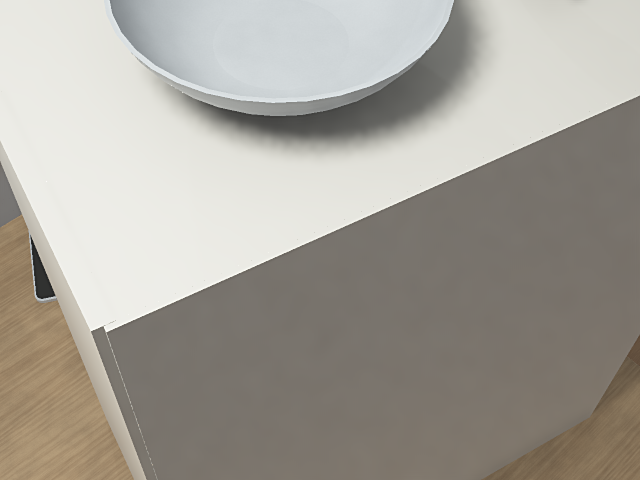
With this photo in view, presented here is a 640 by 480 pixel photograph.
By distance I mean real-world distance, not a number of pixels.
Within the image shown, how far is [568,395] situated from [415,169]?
0.519m

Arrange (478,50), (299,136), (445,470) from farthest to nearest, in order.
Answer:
1. (445,470)
2. (478,50)
3. (299,136)

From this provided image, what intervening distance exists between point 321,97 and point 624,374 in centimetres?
75.9

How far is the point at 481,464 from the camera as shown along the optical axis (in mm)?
924

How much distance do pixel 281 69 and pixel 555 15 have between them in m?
0.174

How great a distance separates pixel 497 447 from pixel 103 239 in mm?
593

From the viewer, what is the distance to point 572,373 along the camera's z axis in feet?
2.781

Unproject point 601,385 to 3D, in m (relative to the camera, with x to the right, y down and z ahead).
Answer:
(0.298, 0.154, 0.939)

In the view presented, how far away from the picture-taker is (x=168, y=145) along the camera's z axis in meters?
0.471

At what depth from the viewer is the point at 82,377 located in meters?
1.039

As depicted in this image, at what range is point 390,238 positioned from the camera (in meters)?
0.474

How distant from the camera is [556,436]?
1004 mm

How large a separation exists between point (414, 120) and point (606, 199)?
0.173 m

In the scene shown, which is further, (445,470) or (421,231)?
(445,470)

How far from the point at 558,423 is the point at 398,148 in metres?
0.593

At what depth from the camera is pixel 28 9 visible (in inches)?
21.05

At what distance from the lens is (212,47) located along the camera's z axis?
0.511 metres

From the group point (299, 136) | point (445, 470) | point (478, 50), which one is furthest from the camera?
point (445, 470)

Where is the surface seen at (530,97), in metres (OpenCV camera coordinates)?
(0.118, -0.080, 0.497)

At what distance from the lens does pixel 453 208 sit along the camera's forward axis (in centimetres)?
48.5

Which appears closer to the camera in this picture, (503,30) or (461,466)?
(503,30)

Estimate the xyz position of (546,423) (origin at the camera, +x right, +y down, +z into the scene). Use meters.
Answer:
(0.240, 0.194, 0.938)
